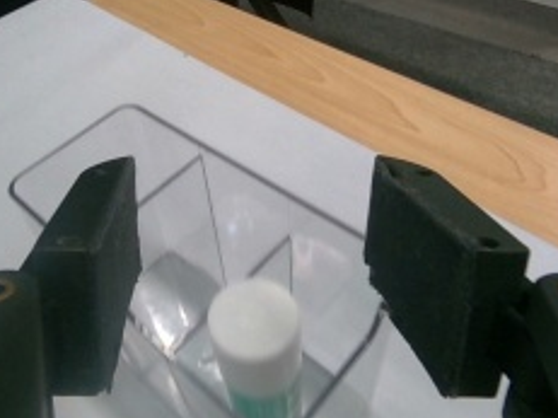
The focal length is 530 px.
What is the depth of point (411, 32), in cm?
150.6
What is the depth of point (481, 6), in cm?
149.1
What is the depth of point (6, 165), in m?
0.351
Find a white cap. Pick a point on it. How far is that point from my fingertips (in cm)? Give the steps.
Where the fingertips would meet: at (248, 209), depth: about 11.2 cm
White cap: at (252, 312), depth: about 14.4 cm
Ahead = object depth - fingertip depth = 14.4 - 11.2 = 3.2 cm
Right of the fingertips: about 0.4 cm
Down from the fingertips: about 3.1 cm
Straight-line distance = sqrt(ahead^2 + right^2 + down^2) = sqrt(3.2^2 + 0.4^2 + 3.1^2) = 4.5 cm
